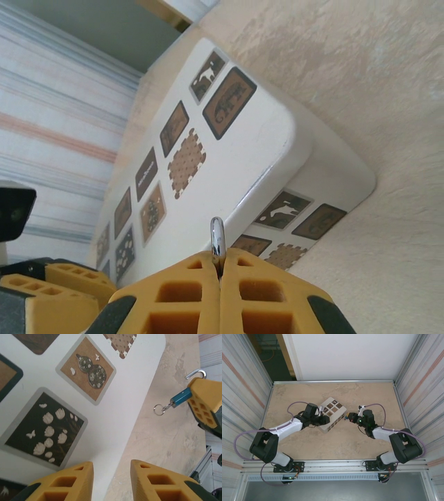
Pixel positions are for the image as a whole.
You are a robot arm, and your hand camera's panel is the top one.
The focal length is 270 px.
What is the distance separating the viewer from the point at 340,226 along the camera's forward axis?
176 millimetres

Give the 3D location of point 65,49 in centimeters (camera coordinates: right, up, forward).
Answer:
(-40.9, 30.3, 71.3)

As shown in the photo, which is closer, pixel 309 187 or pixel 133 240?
pixel 309 187

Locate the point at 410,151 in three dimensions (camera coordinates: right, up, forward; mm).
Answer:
(111, 8, 157)

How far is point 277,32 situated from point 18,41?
669 millimetres

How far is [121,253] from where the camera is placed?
0.23 meters

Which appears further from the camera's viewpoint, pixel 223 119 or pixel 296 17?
pixel 296 17

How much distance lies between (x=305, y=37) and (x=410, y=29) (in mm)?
99

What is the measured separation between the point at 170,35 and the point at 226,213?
71.1cm

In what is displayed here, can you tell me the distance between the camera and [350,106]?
0.653ft

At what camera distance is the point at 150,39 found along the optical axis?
2.440 ft

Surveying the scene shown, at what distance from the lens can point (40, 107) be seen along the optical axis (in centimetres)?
67.0

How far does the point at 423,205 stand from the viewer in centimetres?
14.4

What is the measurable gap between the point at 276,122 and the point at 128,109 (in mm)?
752

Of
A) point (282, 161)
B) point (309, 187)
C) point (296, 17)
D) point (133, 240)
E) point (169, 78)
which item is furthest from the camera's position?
point (169, 78)

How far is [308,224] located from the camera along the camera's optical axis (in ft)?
0.55

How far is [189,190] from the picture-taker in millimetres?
173

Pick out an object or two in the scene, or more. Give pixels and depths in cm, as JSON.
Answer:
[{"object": "shackle", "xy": [218, 240], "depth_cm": 8.8}]
